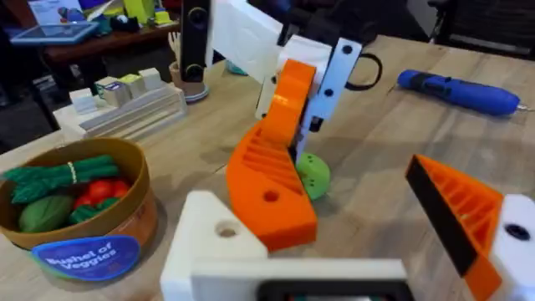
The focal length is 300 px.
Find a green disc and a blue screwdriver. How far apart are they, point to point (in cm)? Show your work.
Green disc: at (313, 168), depth: about 41.4 cm
Blue screwdriver: at (489, 99), depth: about 51.9 cm
Gap across the image: about 33.7 cm
Depth gap = 51.9 - 41.4 = 10.5 cm
Straight-line distance = sqrt(gap across the image^2 + depth gap^2) = sqrt(33.7^2 + 10.5^2) = 35.3 cm
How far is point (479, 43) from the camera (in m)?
1.50
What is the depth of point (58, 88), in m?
2.60
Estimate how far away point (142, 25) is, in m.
1.48
